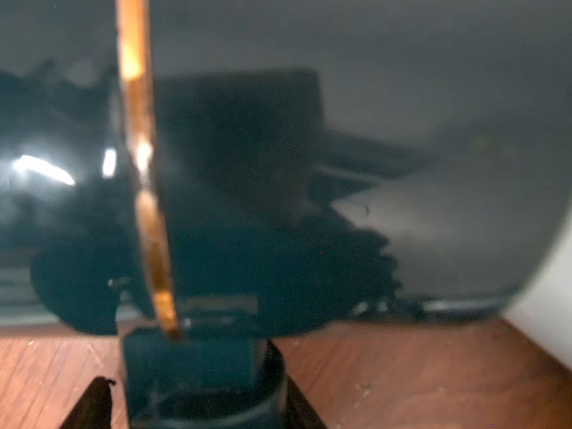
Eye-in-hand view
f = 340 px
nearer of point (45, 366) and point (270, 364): point (270, 364)
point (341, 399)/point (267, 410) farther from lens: point (341, 399)
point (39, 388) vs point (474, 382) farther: point (474, 382)
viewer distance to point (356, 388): 11 centimetres
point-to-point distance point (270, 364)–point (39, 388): 8 centimetres
